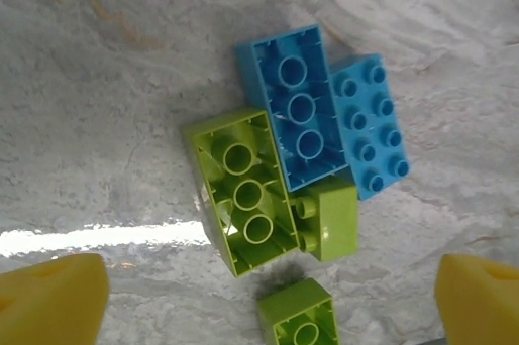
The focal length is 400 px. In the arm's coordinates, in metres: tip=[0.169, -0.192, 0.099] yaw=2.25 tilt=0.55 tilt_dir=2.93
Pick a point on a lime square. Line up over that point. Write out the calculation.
Lime square: pixel (300, 332)
Spot straight below the gripper: (183, 186)
Offset right in the image ~ 0.050 m
Offset up in the image ~ -0.074 m
Image right, in the arm's axes = (cos(yaw), sin(yaw)) = (cos(2.25), sin(2.25)) = (-0.628, 0.778)
Image up, in the arm's axes = (-sin(yaw), cos(yaw)) = (-0.778, -0.628)
Move = offset right * image right + offset up * image up = 0.050 * (-0.628, 0.778) + (-0.074) * (-0.778, -0.628) = (0.026, 0.085) m
Goal = tip + move = (0.169, -0.192) + (0.026, 0.085) = (0.195, -0.107) m
Length of the move = sqrt(0.026**2 + 0.085**2) = 0.089 m
Lined up before moving (within 0.02 m)? 0.089 >= 0.02, so no
